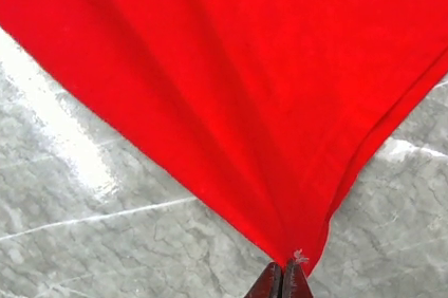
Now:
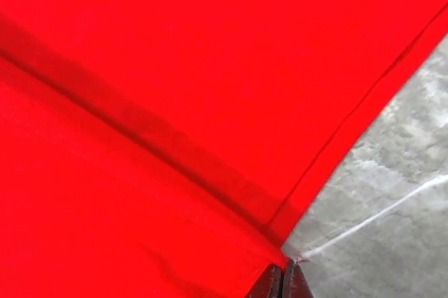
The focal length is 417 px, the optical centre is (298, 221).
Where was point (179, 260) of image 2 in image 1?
[390, 50]
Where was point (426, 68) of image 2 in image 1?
out of view
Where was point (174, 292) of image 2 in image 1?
[381, 72]
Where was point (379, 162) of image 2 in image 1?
out of view
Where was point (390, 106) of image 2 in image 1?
out of view
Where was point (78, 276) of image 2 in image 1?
[324, 43]
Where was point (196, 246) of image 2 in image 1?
[404, 43]
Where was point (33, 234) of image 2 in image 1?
[305, 7]
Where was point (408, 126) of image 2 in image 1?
out of view
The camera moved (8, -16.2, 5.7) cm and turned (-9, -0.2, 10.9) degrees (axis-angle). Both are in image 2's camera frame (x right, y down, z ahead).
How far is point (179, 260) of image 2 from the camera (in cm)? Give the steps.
In image 1: (390, 50)
Lens distortion: small
Without the rotation = (390, 50) rotated by (9, 0.2, -10.9) degrees = (356, -49)
Shift in y = -49 - 260 = -309 px
Pixels from centre = -49 - 221 = -270 px
Depth = (focal length · move down - pixels from centre · move ahead) / shift = (417 · (-16.2) - (-270) · 5.7) / (-309) = (-6755.4 - (-1539)) / (-309) = -5216.4 / (-309) = 16.9 cm
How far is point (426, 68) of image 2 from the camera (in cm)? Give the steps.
In image 1: out of view, so can't triangulate
Estimated depth ≈ 16.1 cm
